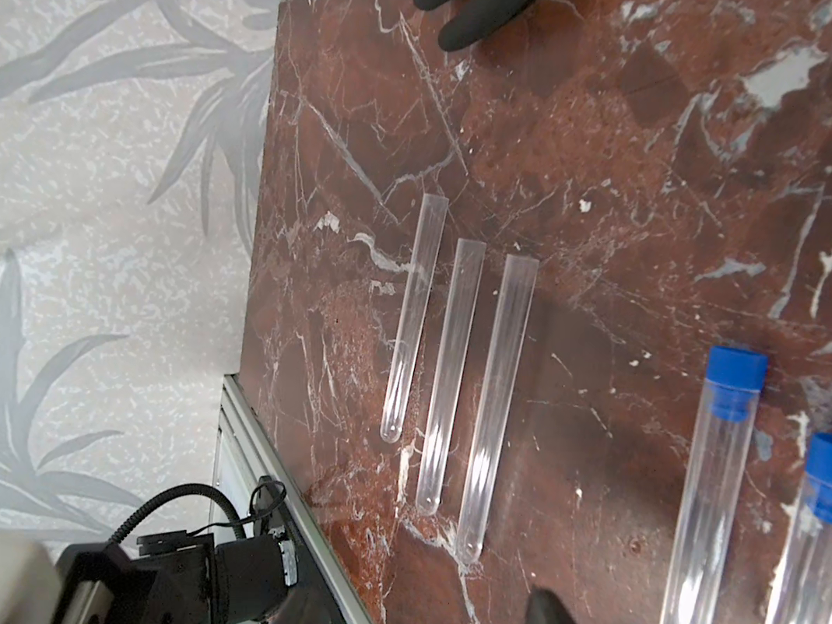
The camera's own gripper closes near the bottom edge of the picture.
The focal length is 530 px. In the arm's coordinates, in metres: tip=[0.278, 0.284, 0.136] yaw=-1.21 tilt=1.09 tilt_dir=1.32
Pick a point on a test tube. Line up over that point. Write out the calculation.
Test tube: at (432, 208)
Spot straight below the gripper: (420, 609)
Offset right in the picture ≈ -0.172 m, after correcting for the viewing angle (in raw pixels, the point is right of the landing spot)
Offset up in the picture ≈ 0.124 m
Picture right, in the arm's axes = (cos(yaw), sin(yaw)) = (cos(-1.21), sin(-1.21)) = (0.353, -0.936)
Picture up, in the arm's axes = (-sin(yaw), cos(yaw)) = (0.936, 0.353)
Move = offset right × picture right + offset up × picture up = -0.172 × (0.353, -0.936) + 0.124 × (0.936, 0.353) = (0.055, 0.205) m
Target = tip + move = (0.278, 0.284) + (0.055, 0.205) = (0.333, 0.489) m
Length of the move = √(0.055² + 0.205²) = 0.212 m
Lined up before the move (within 0.02 m)? 0.212 ≥ 0.02, so no
